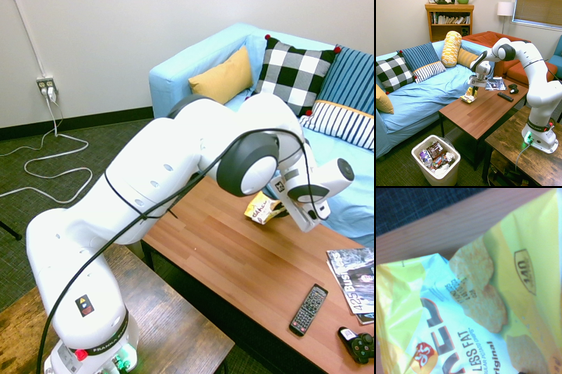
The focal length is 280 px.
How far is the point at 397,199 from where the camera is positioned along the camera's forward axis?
78.2 cm

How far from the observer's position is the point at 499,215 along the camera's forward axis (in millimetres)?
178

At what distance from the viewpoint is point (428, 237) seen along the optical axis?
202 mm

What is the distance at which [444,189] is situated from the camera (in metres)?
0.730

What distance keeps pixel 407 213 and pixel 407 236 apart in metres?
0.605

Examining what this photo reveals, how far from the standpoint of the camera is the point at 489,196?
17.8cm

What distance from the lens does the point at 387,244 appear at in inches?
8.58

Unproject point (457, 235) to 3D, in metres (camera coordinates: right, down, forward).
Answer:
(-0.008, -0.032, 0.193)

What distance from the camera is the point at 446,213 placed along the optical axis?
0.631 feet

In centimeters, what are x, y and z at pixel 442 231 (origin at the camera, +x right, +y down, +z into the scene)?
(-1.8, -3.5, 19.7)

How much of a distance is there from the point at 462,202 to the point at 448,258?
40 mm

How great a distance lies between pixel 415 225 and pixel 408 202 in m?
0.608

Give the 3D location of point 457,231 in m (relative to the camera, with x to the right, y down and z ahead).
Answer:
(-0.008, -0.034, 0.192)

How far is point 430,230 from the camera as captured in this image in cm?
20.0

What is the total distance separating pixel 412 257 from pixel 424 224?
0.027m

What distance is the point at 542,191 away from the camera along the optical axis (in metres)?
0.165
